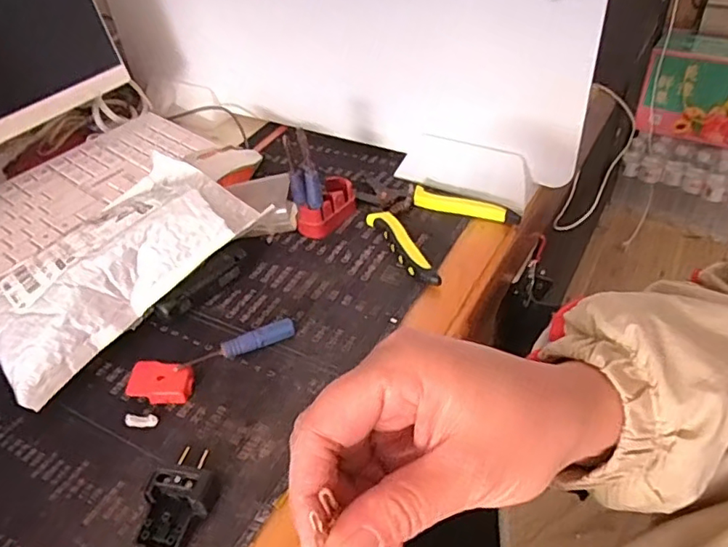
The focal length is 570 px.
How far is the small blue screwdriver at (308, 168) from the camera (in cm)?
48.9
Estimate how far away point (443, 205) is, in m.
0.52
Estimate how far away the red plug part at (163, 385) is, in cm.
39.2
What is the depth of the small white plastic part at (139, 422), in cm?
37.3
